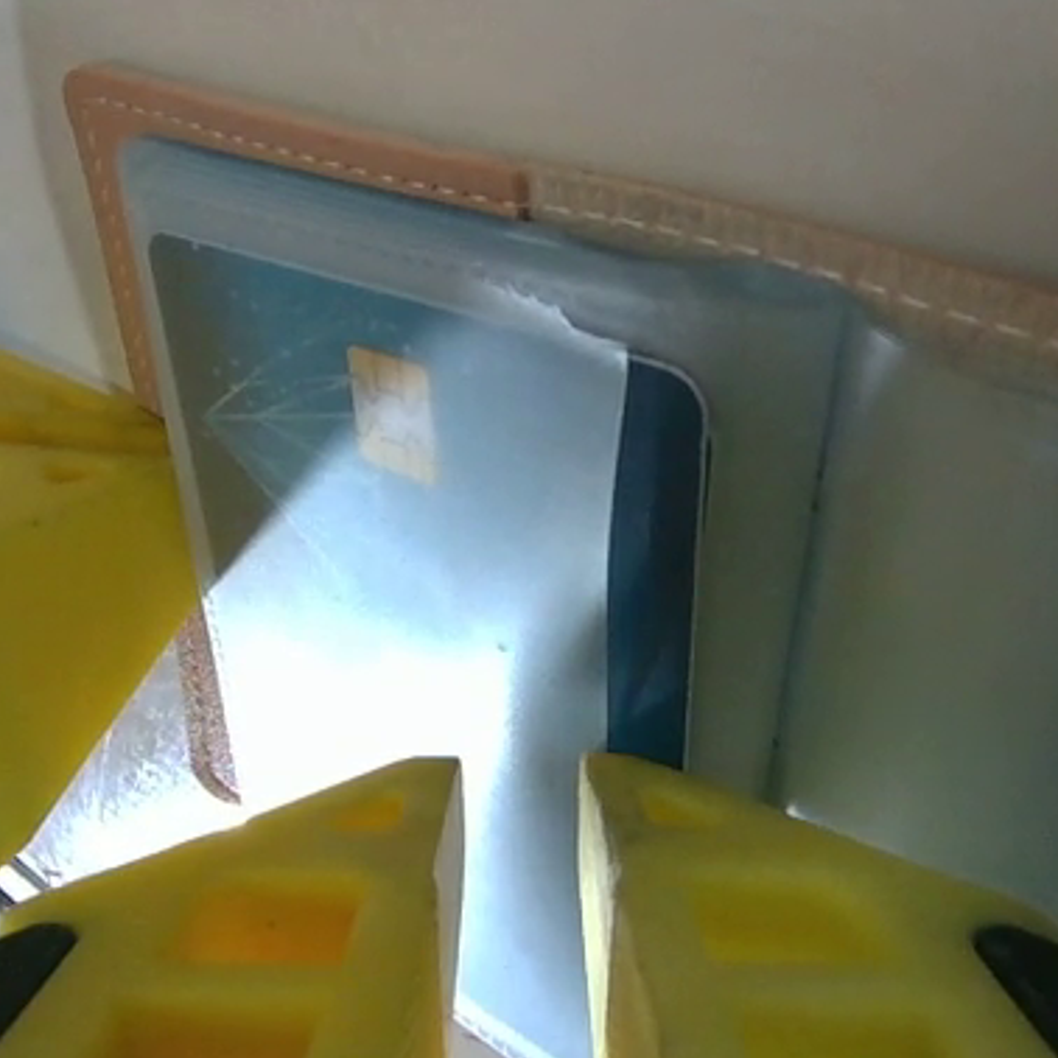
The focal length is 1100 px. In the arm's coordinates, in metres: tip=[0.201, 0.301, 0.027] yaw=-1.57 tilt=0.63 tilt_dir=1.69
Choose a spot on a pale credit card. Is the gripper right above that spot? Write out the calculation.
Pale credit card: at (432, 502)
Going straight down, the gripper lands at: (586, 741)
Gap right in the picture ≈ -0.018 m
Gap up in the picture ≈ 0.020 m
Picture right, in the arm's axes = (cos(yaw), sin(yaw)) = (cos(-1.57), sin(-1.57)) = (0.001, -1.000)
Picture up, in the arm's axes = (-sin(yaw), cos(yaw)) = (1.000, 0.001)
Move = gap right × picture right + gap up × picture up = -0.018 × (0.001, -1.000) + 0.020 × (1.000, 0.001) = (0.020, 0.018) m
New position = tip + move = (0.201, 0.301) + (0.020, 0.018) = (0.221, 0.319) m
Length of the move = √(0.020² + 0.018²) = 0.027 m
Lined up (within 0.02 m)? 0.027 ≥ 0.02, so no
